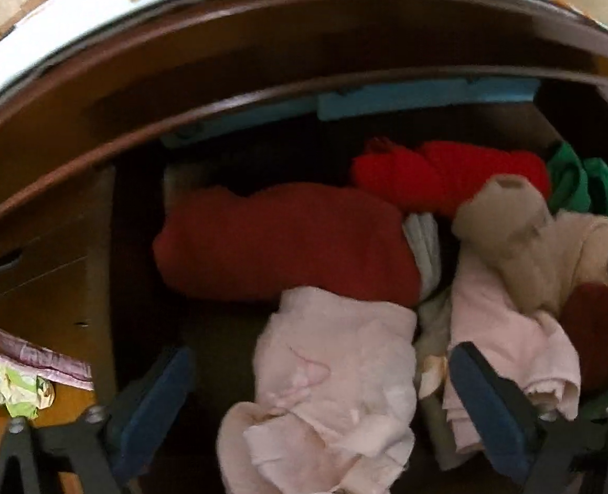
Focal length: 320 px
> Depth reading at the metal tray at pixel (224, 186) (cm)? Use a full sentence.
I can't find the metal tray in this picture.
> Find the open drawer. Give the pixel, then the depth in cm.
(226, 107), 11.6 centimeters
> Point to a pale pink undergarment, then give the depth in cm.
(326, 422), 10.0 centimeters
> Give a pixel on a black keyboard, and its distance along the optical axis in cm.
I can't find the black keyboard in this picture.
